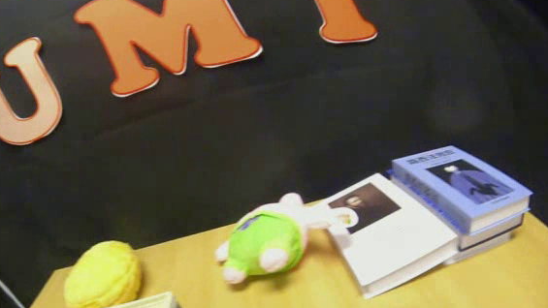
Check whether the distance from the camera to pixel 346,300 is below 0.2 meters. (Y/N)
N.
is the camera less than 0.3 meters away from the white book seen at 389,233
(Y/N)
N.
What's the camera depth reading for pixel 357,147 (m)? Tell me briefly.
The z-distance from the camera to pixel 357,147 is 0.778 meters.
For this image, determine the depth of pixel 185,224. Report lengths in m. Tell me briefly.
The camera is separated from pixel 185,224 by 0.758 meters.
Let me know the depth of pixel 257,269. Report lengths in m. Answer in a sentence.
From the look of it, pixel 257,269 is 0.439 meters from the camera.
In terms of distance to the camera, which is greater: pixel 359,77 or pixel 201,286? Answer in a sentence.
Of pixel 359,77 and pixel 201,286, the camera is farther from pixel 359,77.
What distance is pixel 402,245 from the camera at (m)? Tell me briefly.
The distance between the lens and pixel 402,245 is 0.420 meters.
